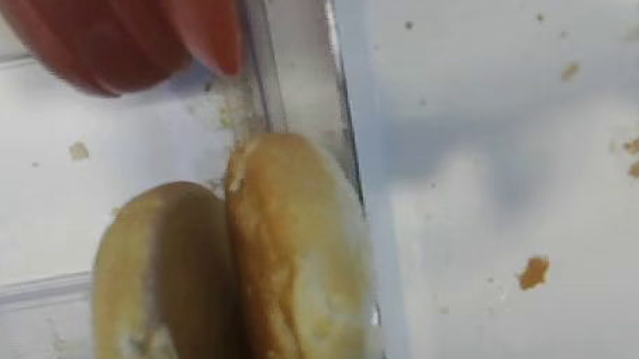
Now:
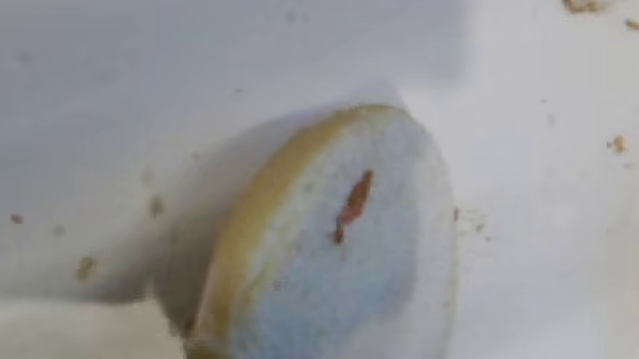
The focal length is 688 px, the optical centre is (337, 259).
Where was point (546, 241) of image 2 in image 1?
out of view
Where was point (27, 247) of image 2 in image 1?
[536, 46]
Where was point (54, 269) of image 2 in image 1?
[546, 70]
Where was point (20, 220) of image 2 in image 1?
[539, 24]
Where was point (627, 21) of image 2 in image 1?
out of view
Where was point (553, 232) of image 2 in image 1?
out of view
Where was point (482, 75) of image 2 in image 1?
out of view
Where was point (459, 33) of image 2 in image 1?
out of view
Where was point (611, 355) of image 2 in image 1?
out of view
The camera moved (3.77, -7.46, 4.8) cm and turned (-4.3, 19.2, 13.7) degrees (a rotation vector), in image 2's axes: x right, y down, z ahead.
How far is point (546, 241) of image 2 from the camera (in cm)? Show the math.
Same point in image 1: out of view, so can't triangulate
Depth by eye ≈ 19.8 cm
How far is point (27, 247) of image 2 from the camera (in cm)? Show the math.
Same point in image 1: (536, 46)
Lens distortion: small
With the camera's turn undone = (536, 46) rotated by (4.3, -19.2, -13.7) degrees = (242, -19)
Disparity in y = -19 - 247 = -266 px
Pixels from centre = -19 - 259 = -278 px
Depth = (focal length * move down - pixels from centre * move ahead) / disparity = (688 * (-7.46) - (-278) * 4.8) / (-266) = (-5132.48 - (-1334.4)) / (-266) = -3798.08 / (-266) = 14.3 cm
